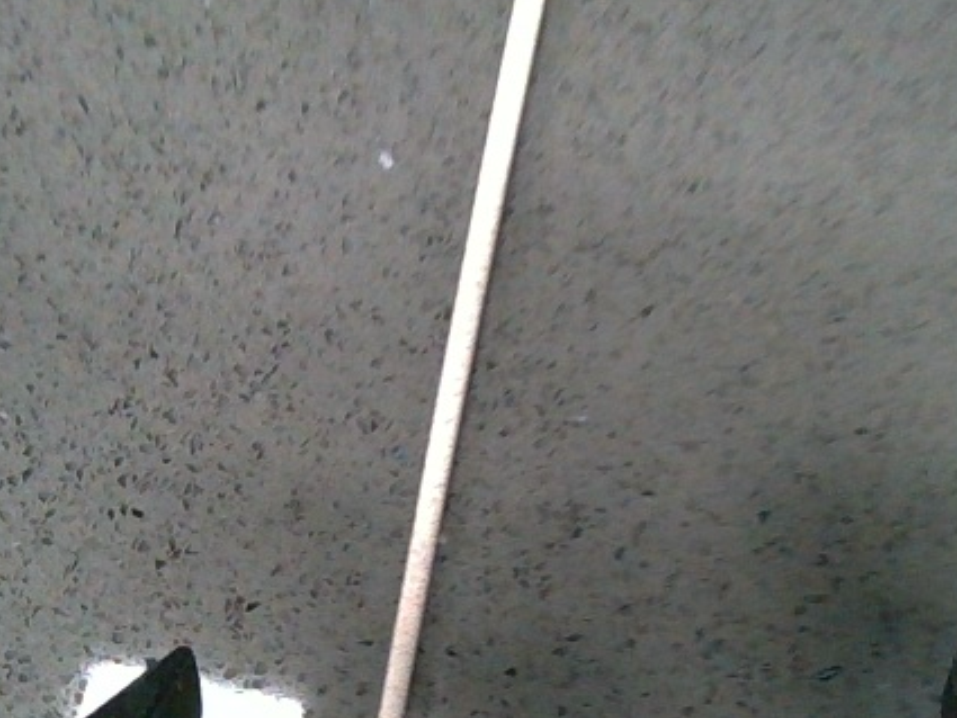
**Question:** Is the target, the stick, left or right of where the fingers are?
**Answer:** left

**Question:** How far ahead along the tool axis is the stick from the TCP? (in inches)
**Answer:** 3.2 inches

